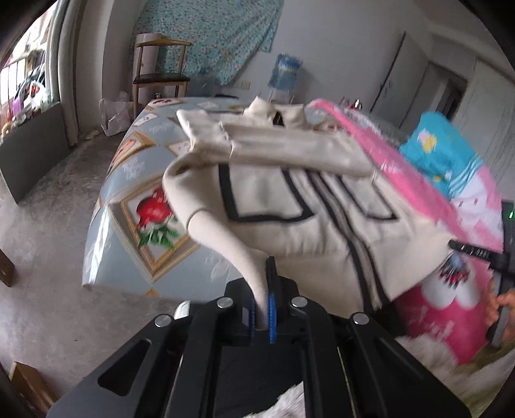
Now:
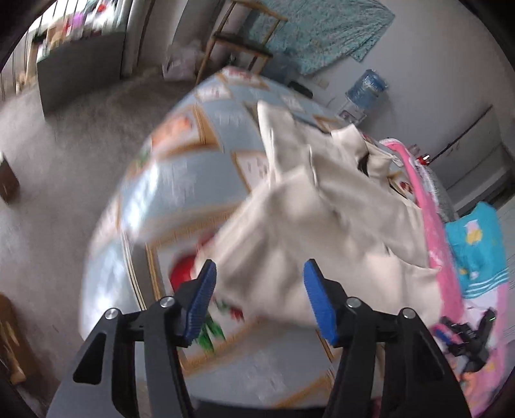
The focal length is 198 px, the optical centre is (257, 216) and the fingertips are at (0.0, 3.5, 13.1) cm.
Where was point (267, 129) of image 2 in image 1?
[185, 122]
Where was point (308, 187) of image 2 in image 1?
[221, 143]
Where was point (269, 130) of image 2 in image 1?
[185, 122]
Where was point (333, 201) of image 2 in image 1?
[250, 147]
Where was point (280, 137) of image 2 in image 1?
[194, 123]
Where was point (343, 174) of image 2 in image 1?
[257, 130]
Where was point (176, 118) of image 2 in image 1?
[123, 144]
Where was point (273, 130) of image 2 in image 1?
[188, 120]
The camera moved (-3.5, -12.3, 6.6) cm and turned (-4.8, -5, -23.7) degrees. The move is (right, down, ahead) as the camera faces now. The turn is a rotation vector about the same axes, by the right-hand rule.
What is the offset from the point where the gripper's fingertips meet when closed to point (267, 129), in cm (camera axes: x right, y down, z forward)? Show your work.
In image 1: (185, 122)
Lens distortion: too large to triangulate
Estimated depth ≈ 26.8 cm
Right of the camera ≈ 1.5 cm
Down from the camera ≈ -12.6 cm
From the fingertips = (right, down, depth) - fingertips = (1.5, -12.6, 26.8) - (0.0, 3.5, 13.1) = (1.5, -16.1, 13.7) cm
Is that point where the fingertips would close? no
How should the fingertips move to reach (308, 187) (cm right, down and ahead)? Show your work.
In image 1: (221, 143)
Lens distortion: too large to triangulate
Estimated depth ≈ 19.5 cm
Right of the camera ≈ 5.1 cm
Down from the camera ≈ -3.0 cm
From the fingertips = (right, down, depth) - fingertips = (5.1, -3.0, 19.5) - (0.0, 3.5, 13.1) = (5.1, -6.5, 6.4) cm
Is that point where the fingertips would close? no
